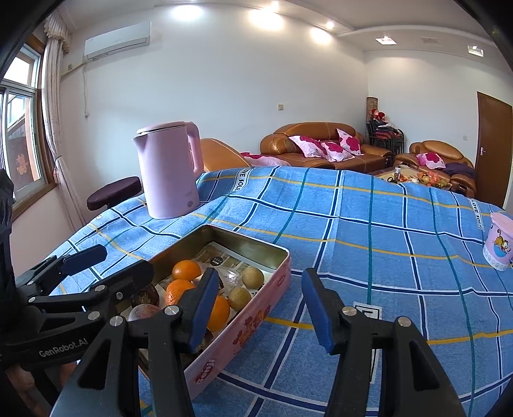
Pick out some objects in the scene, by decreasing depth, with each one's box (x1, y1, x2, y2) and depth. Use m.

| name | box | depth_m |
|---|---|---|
| pink floral pillow | [340, 136, 363, 156] | 2.591 |
| brown leather sofa | [260, 122, 392, 173] | 2.299 |
| pink floral pillow | [321, 142, 355, 162] | 2.244 |
| pink floral pillow | [289, 135, 326, 158] | 2.140 |
| pink floral pillow | [240, 152, 290, 166] | 1.468 |
| dark round stool | [87, 177, 142, 211] | 1.336 |
| brown leather sofa | [200, 138, 251, 172] | 1.174 |
| pink electric kettle | [133, 121, 203, 219] | 0.372 |
| pink rectangular tin box | [139, 225, 291, 399] | 0.244 |
| orange fruit | [172, 260, 201, 281] | 0.230 |
| brown round kiwi | [242, 266, 264, 289] | 0.223 |
| orange fruit | [165, 279, 196, 305] | 0.184 |
| orange fruit | [207, 295, 230, 332] | 0.178 |

